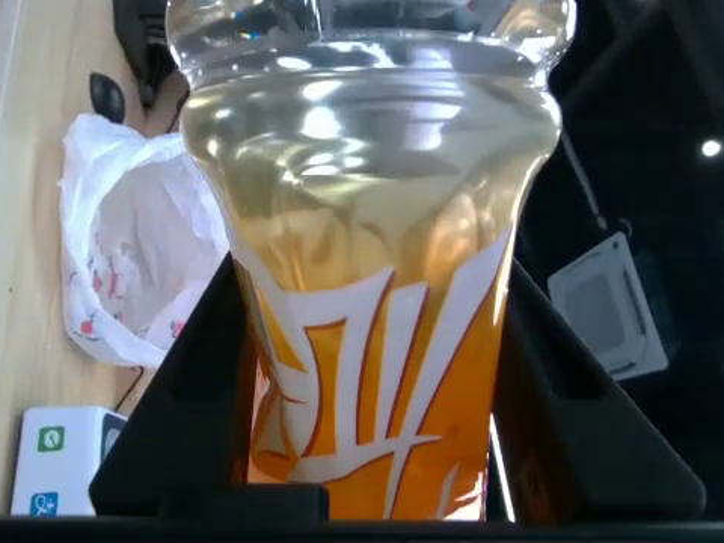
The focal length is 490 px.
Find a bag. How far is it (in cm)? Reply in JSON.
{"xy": [144, 233], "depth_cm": 75.4}
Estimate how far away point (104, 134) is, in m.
0.52
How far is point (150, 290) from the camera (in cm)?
73.5
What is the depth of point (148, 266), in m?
0.76
